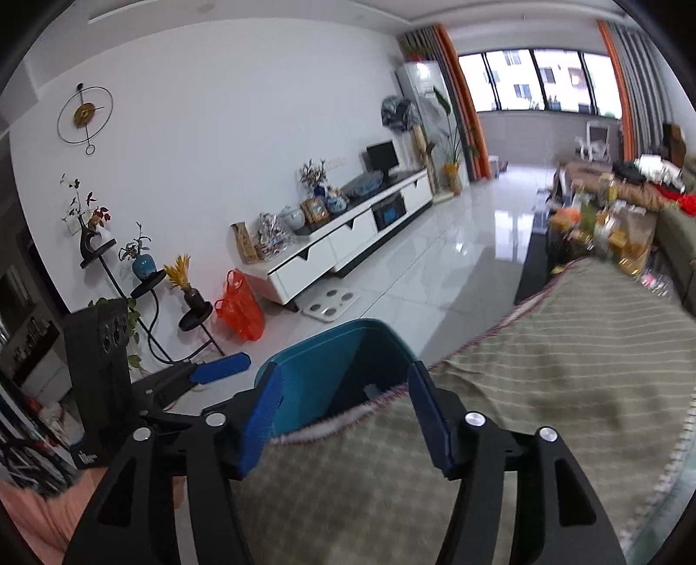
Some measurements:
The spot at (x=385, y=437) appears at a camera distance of 16.6 cm.
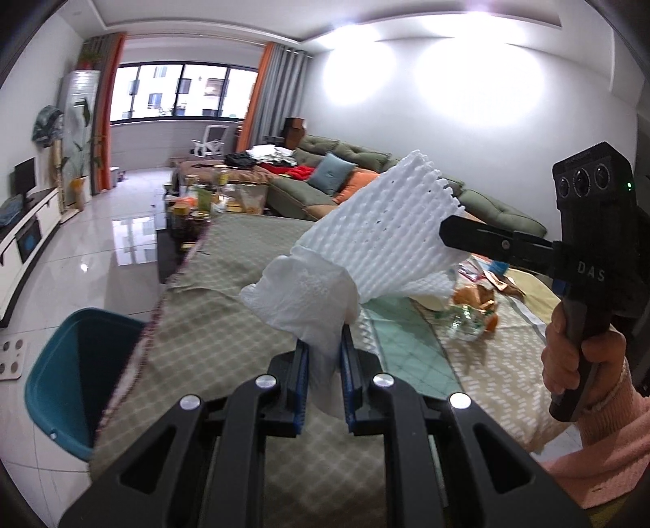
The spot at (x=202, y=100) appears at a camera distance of 325.6 cm.
